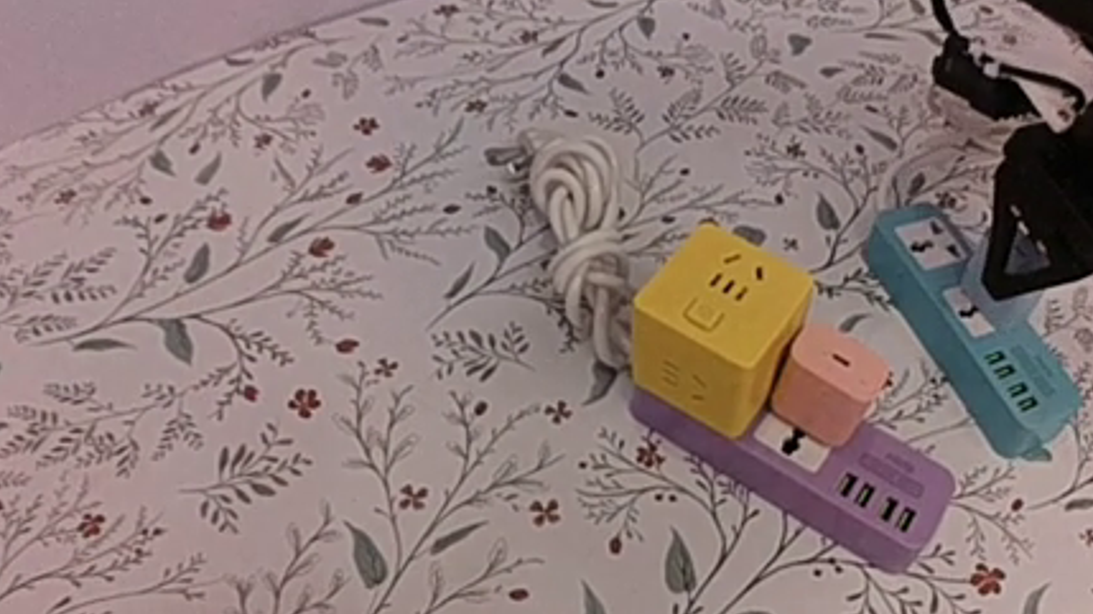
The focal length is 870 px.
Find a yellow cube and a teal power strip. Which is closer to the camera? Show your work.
Yellow cube: pixel (722, 309), depth ~ 35.8 cm
Teal power strip: pixel (1000, 365), depth ~ 44.0 cm
Comparison: 35.8 < 44.0
Closer: yellow cube
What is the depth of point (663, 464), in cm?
41.5
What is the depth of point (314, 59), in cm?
57.1
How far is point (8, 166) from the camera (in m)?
0.480
